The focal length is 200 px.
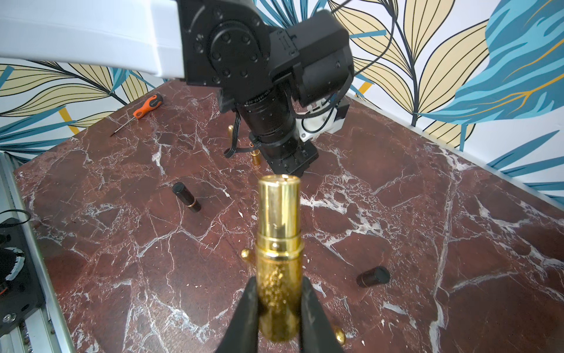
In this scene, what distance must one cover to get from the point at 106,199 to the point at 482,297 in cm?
69.3

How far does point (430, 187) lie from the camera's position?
1.307ft

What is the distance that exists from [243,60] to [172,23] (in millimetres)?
49

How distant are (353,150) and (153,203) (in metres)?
0.442

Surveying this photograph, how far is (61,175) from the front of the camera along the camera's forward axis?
44.8 centimetres

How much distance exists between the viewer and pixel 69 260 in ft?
1.166

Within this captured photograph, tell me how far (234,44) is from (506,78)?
480mm

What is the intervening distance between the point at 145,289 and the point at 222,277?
0.126 meters

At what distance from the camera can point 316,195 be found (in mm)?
399

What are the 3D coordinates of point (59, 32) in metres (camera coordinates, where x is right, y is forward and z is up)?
(-0.132, 0.120, 0.080)

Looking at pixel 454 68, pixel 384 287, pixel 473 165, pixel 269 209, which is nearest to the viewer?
pixel 269 209

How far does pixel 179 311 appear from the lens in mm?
310

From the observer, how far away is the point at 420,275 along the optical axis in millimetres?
322

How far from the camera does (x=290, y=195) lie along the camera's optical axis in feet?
0.245

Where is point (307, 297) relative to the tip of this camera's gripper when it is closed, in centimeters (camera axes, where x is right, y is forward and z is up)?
(1.1, -1.7, 0.5)

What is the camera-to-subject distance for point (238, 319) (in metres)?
0.068

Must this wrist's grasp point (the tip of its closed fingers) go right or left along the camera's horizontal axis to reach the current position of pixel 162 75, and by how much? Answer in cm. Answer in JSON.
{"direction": "left", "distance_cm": 8.6}

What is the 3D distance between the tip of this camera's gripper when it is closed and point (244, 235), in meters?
0.282

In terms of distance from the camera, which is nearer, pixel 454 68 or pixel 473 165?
pixel 454 68

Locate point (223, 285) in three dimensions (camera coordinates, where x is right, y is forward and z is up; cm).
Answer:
(-8.9, 32.6, -17.1)

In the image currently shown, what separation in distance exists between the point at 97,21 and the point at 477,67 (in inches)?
21.34

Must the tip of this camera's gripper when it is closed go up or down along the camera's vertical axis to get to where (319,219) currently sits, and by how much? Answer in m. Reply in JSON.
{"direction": "down", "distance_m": 0.029}

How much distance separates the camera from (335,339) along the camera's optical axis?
6.1 centimetres

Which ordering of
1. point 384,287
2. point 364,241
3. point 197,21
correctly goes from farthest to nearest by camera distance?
point 364,241 → point 384,287 → point 197,21

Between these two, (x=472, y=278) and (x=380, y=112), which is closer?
(x=472, y=278)

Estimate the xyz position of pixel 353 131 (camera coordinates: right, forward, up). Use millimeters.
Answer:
(186, 479, 97)

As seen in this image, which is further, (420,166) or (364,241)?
(420,166)
